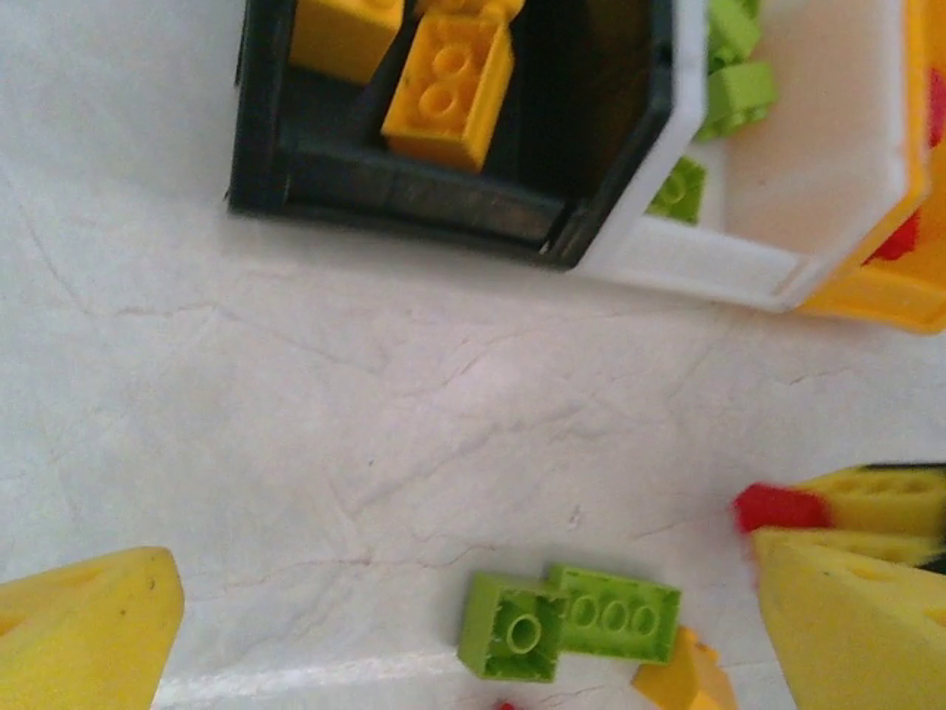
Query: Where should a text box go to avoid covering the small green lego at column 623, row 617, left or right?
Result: left
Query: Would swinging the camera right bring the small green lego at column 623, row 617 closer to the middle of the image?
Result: yes
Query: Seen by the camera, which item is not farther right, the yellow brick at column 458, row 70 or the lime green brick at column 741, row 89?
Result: the yellow brick
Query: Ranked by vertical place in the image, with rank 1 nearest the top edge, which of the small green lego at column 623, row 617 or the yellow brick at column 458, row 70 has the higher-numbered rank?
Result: the small green lego
